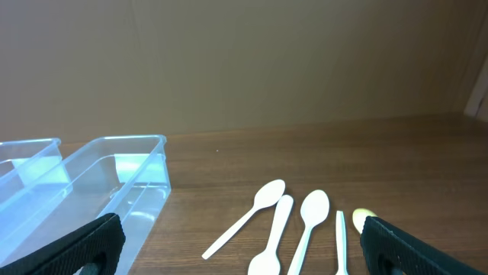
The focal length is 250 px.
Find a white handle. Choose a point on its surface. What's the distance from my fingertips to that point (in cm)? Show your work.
Where the fingertips would meet: at (241, 227), depth: about 9.5 cm
White handle: at (224, 237), depth: about 32.4 cm
Ahead = object depth - fingertip depth = 32.4 - 9.5 = 22.9 cm
Right of the fingertips: about -2.2 cm
Down from the fingertips: about 9.8 cm
Straight-line distance = sqrt(ahead^2 + right^2 + down^2) = sqrt(22.9^2 + (-2.2)^2 + 9.8^2) = 25.0 cm
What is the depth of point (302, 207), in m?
0.350
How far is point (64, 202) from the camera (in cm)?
42.0
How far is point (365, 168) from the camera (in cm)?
43.5
